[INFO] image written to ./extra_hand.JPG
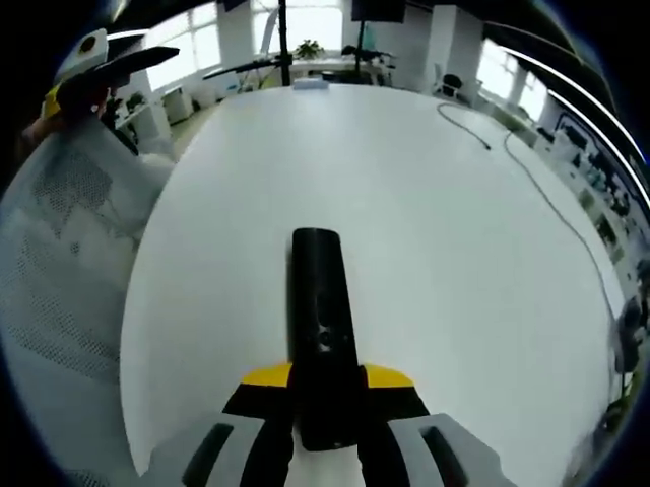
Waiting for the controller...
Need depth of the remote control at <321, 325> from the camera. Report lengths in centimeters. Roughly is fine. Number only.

12

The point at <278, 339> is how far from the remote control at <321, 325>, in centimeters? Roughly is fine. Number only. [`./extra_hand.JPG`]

4

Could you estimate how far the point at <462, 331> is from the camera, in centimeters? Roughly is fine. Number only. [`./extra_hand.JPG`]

13

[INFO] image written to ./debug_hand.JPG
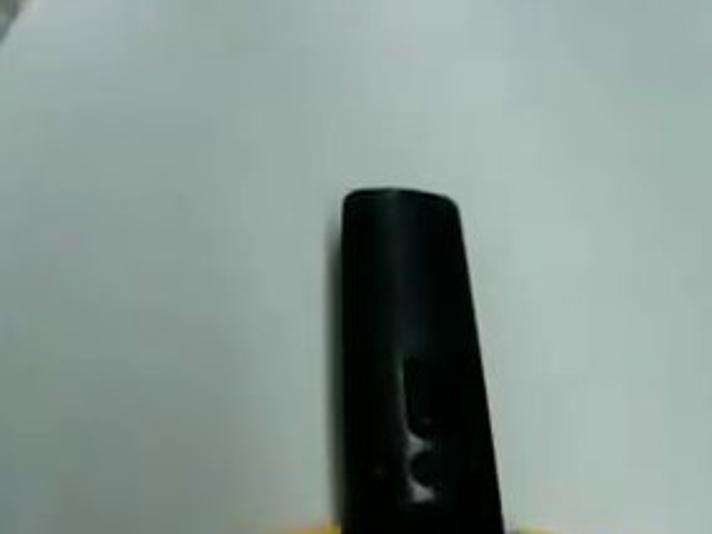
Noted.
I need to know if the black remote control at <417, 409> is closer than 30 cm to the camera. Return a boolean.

true

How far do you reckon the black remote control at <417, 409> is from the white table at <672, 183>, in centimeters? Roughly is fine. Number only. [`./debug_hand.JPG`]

14

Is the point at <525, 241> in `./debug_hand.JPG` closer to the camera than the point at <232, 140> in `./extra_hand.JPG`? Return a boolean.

true

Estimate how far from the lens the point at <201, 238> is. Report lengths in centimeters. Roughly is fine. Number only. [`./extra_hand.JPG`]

18

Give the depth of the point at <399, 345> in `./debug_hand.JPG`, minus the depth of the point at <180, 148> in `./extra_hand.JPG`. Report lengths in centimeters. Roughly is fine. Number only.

-162

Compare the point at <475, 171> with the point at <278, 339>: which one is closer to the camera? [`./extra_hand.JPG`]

point at <278, 339>

